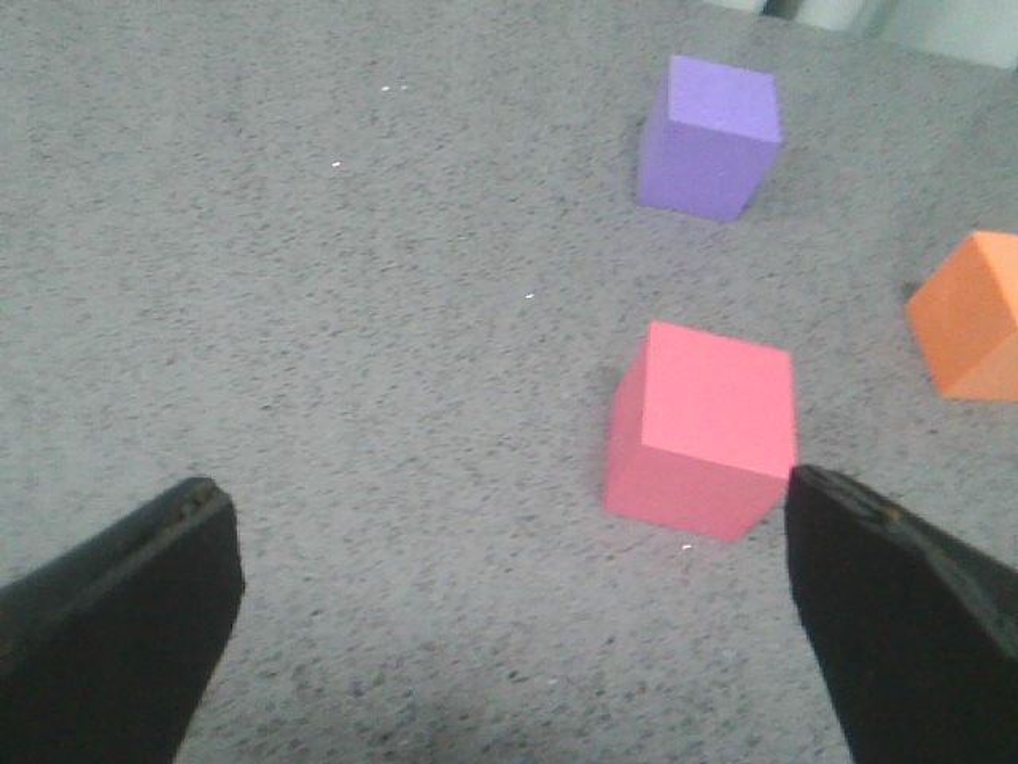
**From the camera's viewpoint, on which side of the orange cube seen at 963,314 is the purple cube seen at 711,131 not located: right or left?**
right

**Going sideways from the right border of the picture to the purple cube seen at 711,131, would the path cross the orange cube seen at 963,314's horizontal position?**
yes

